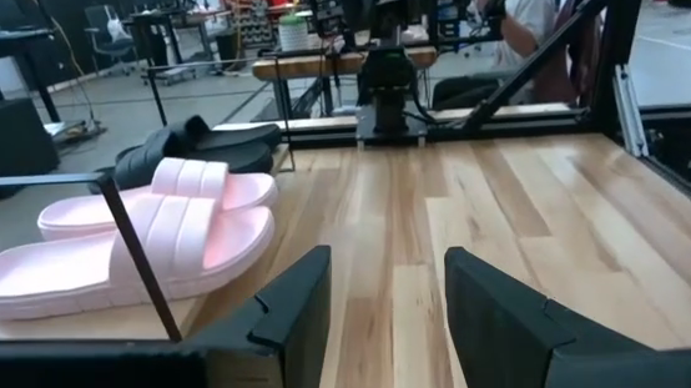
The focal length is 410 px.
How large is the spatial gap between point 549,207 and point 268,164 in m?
0.366

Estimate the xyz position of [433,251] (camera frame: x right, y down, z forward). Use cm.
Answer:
(9.8, 6.4, 44.7)

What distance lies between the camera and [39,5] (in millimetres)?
3656

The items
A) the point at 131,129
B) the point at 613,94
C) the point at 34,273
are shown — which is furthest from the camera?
the point at 131,129

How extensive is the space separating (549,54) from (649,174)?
0.800 feet

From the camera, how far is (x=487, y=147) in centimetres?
68.9

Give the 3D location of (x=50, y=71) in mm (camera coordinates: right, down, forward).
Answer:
(-2879, -1193, 3997)

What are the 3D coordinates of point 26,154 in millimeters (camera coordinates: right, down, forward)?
(-2386, -298, 3067)

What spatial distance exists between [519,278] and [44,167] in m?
3.812

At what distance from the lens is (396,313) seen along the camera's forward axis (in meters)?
0.370

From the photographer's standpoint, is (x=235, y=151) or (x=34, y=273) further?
(x=235, y=151)

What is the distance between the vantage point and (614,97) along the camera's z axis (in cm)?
65.9

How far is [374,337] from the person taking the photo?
0.347 metres

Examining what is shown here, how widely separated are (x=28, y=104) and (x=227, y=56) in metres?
2.957

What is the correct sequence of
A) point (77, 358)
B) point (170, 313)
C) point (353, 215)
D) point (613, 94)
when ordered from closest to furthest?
point (77, 358) < point (170, 313) < point (353, 215) < point (613, 94)

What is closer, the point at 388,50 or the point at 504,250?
the point at 504,250

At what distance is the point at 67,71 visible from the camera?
4.200 m

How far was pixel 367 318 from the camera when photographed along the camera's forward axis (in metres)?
0.367

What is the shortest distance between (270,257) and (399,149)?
34.8 centimetres

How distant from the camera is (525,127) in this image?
2.339 feet

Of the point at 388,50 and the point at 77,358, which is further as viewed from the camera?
the point at 388,50

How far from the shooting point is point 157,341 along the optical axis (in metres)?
0.304

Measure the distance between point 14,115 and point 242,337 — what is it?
151.35 inches
